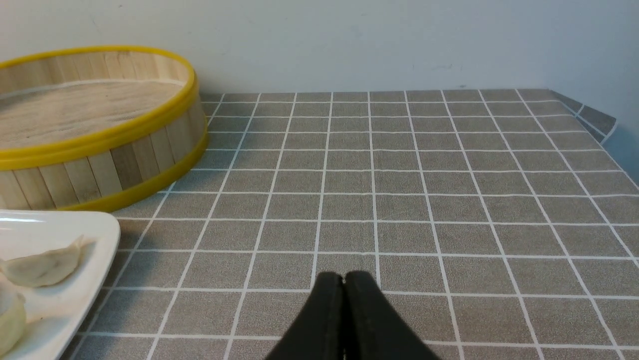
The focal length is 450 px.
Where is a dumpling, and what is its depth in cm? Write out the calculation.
Location: (43, 268)
Edge pixels: (40, 254), (49, 285)
Span in the image = sqrt((49 - 40)^2 + (285 - 254)^2) = 32 px
Physical span: about 2.1 cm
Depth = focal length * physical span / span in the image = 450 * 2.1 / 32 = 29.5 cm
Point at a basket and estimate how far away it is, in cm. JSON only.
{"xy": [100, 155], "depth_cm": 35.0}
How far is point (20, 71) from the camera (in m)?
0.48
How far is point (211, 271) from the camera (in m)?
0.33
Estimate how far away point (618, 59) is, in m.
0.54
